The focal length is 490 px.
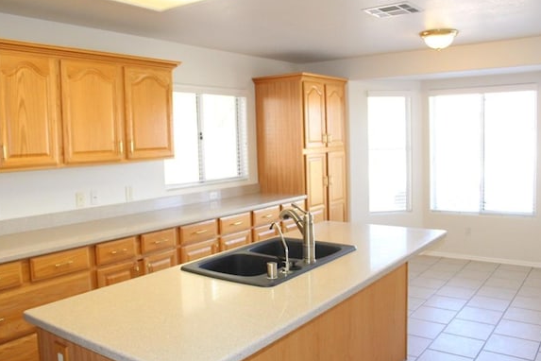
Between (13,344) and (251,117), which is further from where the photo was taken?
(251,117)

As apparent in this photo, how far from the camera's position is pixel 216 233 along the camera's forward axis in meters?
4.12

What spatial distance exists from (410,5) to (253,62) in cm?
237

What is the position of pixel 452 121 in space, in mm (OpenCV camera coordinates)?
(2335, -756, 6251)

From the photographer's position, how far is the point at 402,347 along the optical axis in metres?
3.25

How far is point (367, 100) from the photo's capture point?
245 inches

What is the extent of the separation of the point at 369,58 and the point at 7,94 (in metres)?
4.02

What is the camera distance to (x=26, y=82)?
10.1 ft

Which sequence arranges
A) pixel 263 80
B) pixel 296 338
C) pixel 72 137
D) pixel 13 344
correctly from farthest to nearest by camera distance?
pixel 263 80 → pixel 72 137 → pixel 13 344 → pixel 296 338

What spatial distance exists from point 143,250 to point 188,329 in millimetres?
1923

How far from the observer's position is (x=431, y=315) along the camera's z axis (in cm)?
423

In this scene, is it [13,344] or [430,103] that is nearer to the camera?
[13,344]

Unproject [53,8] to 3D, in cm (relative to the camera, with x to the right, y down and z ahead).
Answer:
(-145, -115, 324)

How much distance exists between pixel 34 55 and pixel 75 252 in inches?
50.9

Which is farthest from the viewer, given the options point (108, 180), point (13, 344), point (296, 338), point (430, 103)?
point (430, 103)

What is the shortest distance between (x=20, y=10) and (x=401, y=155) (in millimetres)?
4757

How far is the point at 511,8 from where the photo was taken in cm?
361

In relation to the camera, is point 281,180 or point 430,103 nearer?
point 281,180

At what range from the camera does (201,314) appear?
6.00 ft

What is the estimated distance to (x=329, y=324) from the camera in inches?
91.2

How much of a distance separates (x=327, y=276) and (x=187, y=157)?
111 inches

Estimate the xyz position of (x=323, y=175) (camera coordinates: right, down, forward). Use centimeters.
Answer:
(60, -6, 556)

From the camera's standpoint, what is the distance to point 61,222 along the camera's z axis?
11.9 feet
